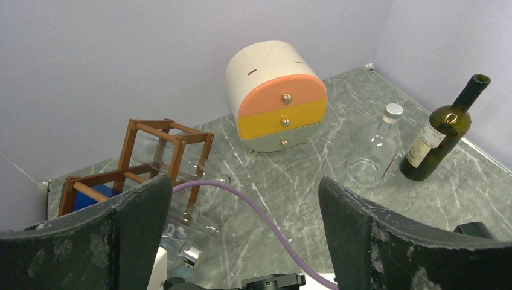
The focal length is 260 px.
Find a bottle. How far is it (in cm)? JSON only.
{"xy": [448, 123], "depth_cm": 52.4}
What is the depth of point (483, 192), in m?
0.636
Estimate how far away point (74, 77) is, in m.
0.592
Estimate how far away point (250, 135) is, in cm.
65.4
